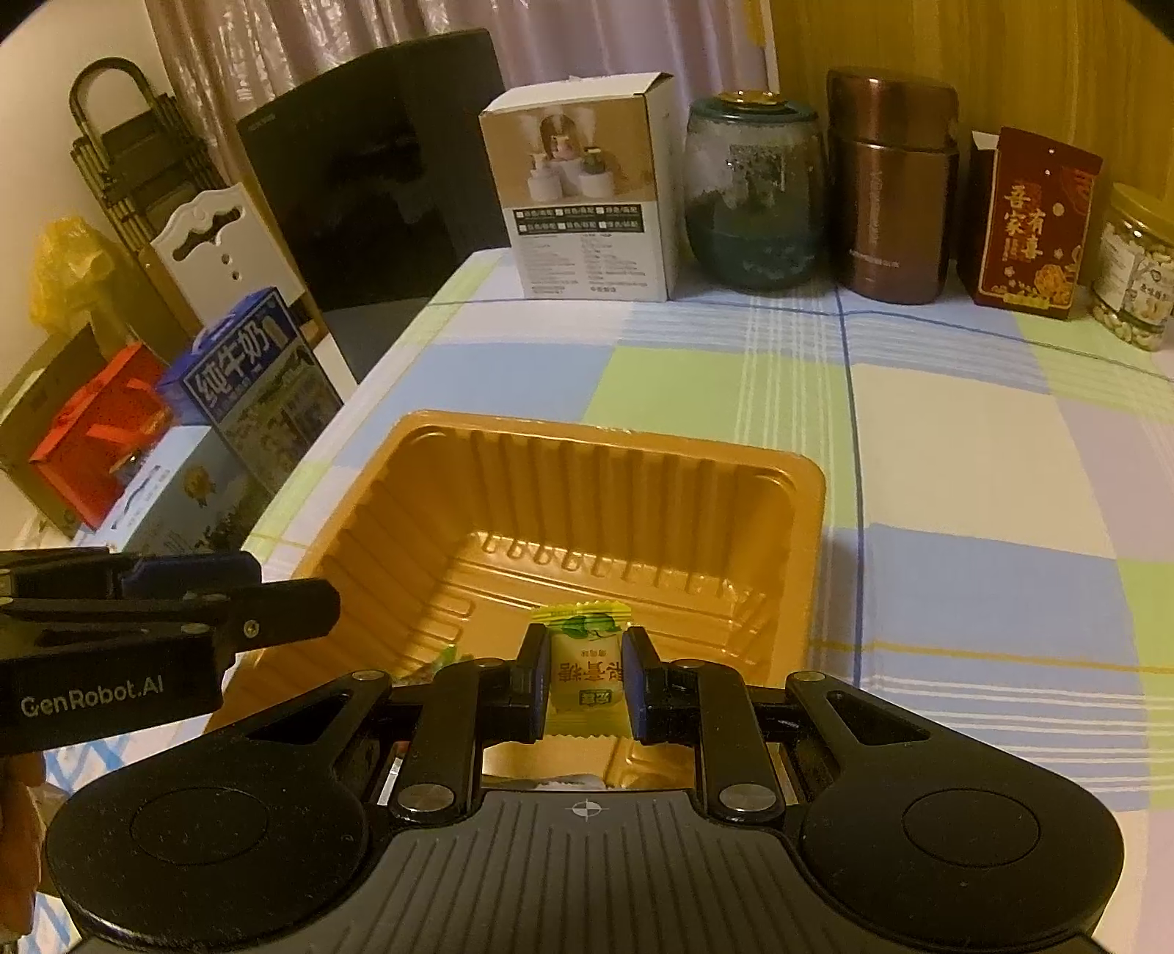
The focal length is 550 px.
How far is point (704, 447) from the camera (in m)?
0.233
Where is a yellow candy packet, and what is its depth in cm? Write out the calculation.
Pixel: (585, 672)
Opposite edges: (581, 603), (584, 738)
Apparent size = √((584 − 581)² + (738 − 603)²) = 135 px
True size ≈ 3.6 cm
Depth = focal length × true size ÷ apparent size = 550 × 3.6 ÷ 135 = 14.7 cm
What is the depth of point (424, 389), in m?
0.415
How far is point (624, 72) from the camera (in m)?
1.005
